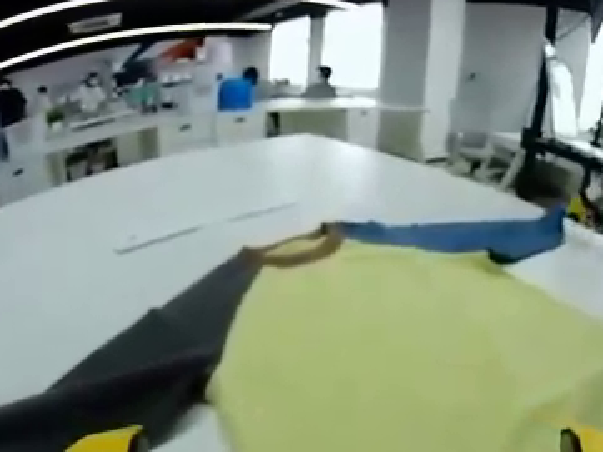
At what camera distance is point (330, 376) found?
0.787ft

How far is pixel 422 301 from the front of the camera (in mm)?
325

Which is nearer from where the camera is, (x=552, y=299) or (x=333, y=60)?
(x=552, y=299)

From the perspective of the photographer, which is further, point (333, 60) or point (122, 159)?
point (333, 60)

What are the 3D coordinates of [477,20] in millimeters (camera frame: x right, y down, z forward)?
(2367, -3139, 4094)

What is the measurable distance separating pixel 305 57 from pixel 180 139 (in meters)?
4.470

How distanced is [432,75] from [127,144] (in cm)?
399.7

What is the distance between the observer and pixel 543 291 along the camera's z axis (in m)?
0.339

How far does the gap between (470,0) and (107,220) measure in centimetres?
560.4

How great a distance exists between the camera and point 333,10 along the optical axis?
17.876 ft

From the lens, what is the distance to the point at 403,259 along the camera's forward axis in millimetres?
402

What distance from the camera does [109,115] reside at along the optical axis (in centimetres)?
466.6

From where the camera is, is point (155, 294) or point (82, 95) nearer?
point (155, 294)

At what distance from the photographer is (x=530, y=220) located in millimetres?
541

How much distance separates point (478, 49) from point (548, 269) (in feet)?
16.740

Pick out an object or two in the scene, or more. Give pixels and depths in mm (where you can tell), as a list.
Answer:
- thin strip [205,226]: 511 mm
- white table [22,267]

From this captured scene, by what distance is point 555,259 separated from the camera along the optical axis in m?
0.412

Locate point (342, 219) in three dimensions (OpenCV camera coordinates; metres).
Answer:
(0.060, -0.010, 0.525)
